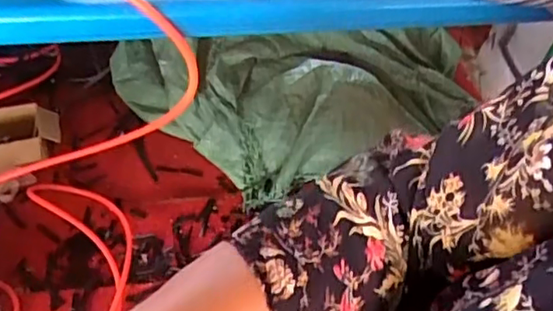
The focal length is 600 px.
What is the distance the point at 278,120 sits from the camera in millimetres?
1079

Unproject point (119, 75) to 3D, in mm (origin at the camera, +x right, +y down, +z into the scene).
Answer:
(-321, -164, 1204)

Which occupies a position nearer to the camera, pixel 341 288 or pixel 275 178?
pixel 341 288

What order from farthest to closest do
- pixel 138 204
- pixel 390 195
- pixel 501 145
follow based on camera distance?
pixel 138 204 → pixel 390 195 → pixel 501 145

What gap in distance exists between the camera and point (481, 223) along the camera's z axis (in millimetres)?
250

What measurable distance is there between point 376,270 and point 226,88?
0.86 metres

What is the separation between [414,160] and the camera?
0.950ft

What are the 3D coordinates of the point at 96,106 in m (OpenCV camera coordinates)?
(-0.349, -0.094, 1.142)

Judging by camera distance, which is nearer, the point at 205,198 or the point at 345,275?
the point at 345,275

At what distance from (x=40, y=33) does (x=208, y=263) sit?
385 mm

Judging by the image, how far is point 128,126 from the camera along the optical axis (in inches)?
45.93

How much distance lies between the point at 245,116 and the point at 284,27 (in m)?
0.49

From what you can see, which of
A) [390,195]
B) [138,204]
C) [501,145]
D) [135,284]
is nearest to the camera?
[501,145]

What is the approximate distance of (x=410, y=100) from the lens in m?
1.03

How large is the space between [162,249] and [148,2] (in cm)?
53.1

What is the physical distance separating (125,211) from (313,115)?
363 mm

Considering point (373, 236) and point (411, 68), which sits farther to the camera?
point (411, 68)

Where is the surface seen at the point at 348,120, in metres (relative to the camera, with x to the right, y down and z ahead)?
(0.120, -0.058, 1.025)

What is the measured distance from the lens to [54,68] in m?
1.21

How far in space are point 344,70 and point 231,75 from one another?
221 mm

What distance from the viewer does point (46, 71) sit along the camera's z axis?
1223mm

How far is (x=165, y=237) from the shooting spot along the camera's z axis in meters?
1.01

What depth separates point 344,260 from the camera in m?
0.27
